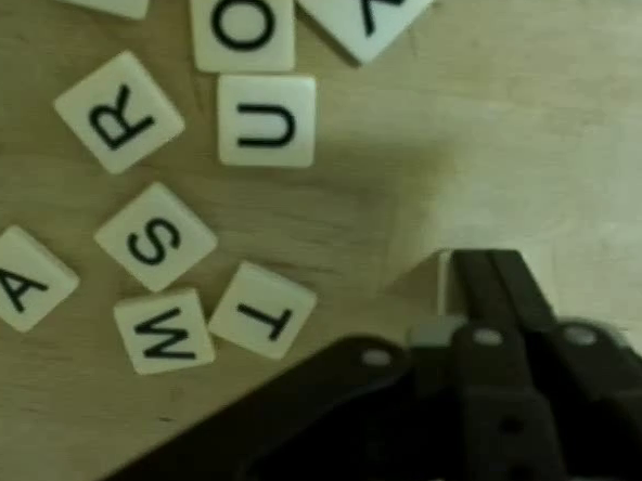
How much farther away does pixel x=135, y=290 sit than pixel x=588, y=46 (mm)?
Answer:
26 mm
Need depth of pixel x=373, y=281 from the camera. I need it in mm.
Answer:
175 mm
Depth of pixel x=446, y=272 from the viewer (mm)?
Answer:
173 mm
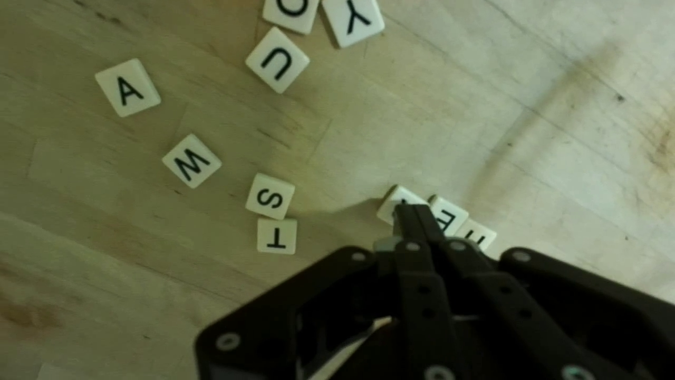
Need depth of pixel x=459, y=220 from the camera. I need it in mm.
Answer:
185 mm
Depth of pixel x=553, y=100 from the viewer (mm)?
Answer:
162 mm
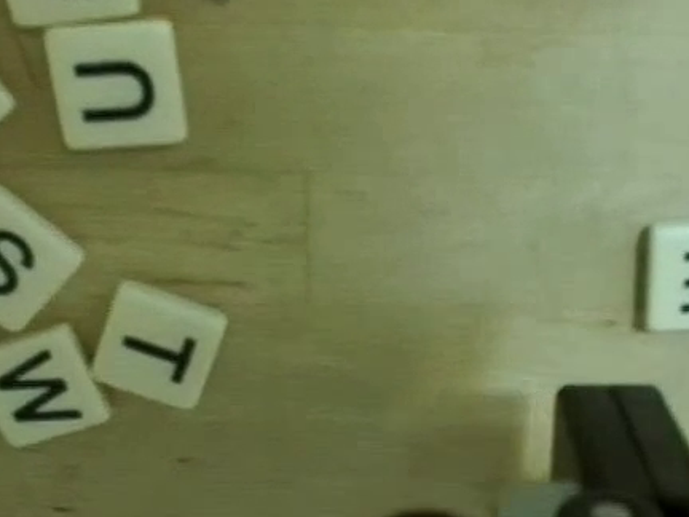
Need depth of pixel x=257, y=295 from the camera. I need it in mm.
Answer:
197 mm
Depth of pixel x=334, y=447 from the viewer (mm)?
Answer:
208 mm
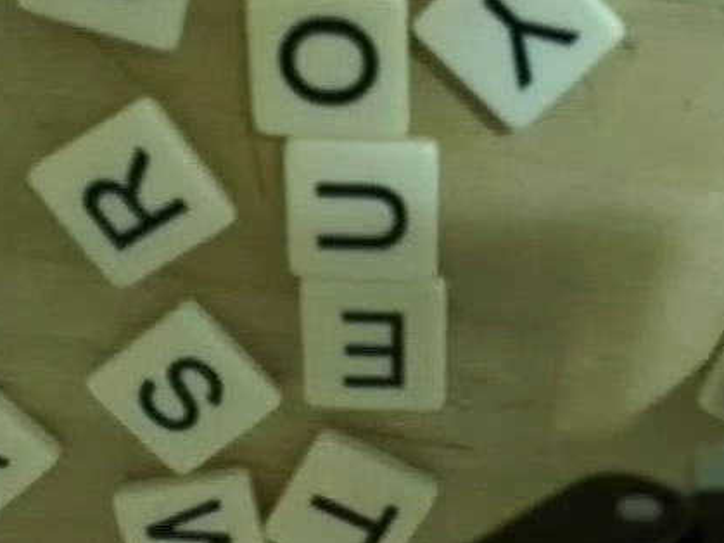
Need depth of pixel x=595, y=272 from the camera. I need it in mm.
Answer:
165 mm
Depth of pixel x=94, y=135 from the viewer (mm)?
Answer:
163 mm
